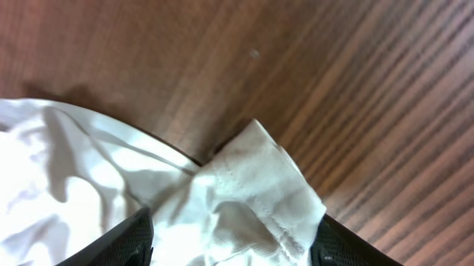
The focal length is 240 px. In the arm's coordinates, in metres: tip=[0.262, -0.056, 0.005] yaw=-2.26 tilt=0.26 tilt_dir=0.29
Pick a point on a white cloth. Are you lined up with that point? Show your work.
White cloth: at (87, 169)
Where the gripper would land: (240, 202)
Gap right in the picture ≈ -0.073 m
Gap up in the picture ≈ 0.011 m
Picture right, in the arm's axes = (cos(yaw), sin(yaw)) = (cos(-2.26), sin(-2.26)) = (-0.636, -0.772)
Picture up, in the arm's axes = (-sin(yaw), cos(yaw)) = (0.772, -0.636)
Move = gap right × picture right + gap up × picture up = -0.073 × (-0.636, -0.772) + 0.011 × (0.772, -0.636) = (0.055, 0.049) m
Target = tip + move = (0.262, -0.056) + (0.055, 0.049) = (0.317, -0.007) m
Distance to move = √(0.055² + 0.049²) = 0.074 m
Lined up (within 0.02 m)? 0.074 ≥ 0.02, so no
